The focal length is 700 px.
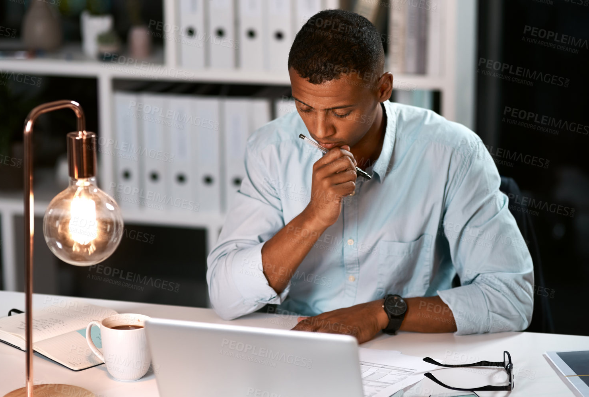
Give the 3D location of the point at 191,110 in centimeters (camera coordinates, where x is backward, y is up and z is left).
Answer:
(-228, 29, 33)

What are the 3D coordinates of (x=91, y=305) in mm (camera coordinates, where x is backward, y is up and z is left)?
(-1465, -222, 423)

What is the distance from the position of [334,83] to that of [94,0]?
1.57 metres

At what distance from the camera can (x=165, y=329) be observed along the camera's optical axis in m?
0.97

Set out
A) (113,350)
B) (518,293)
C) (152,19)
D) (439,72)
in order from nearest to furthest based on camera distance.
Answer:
(113,350) → (518,293) → (439,72) → (152,19)

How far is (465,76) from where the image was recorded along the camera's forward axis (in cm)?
233

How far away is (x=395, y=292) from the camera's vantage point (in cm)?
156

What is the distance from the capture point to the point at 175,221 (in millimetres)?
2372

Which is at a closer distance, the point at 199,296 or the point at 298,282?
the point at 298,282

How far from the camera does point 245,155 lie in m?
1.62

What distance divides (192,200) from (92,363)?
3.81ft

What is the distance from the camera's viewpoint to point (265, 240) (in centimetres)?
153

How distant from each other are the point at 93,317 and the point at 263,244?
1.21 ft

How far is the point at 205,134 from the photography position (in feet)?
7.48

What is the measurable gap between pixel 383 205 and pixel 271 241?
0.27 metres

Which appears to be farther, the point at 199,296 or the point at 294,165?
the point at 199,296

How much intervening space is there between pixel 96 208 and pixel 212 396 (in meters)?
0.33

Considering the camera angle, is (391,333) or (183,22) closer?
(391,333)

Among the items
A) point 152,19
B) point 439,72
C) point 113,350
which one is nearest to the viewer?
point 113,350

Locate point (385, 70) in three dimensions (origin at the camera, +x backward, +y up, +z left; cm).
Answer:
(-212, 39, -28)

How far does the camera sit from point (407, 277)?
157cm

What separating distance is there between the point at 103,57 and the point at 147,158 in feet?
1.24

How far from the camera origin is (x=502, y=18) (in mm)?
2458
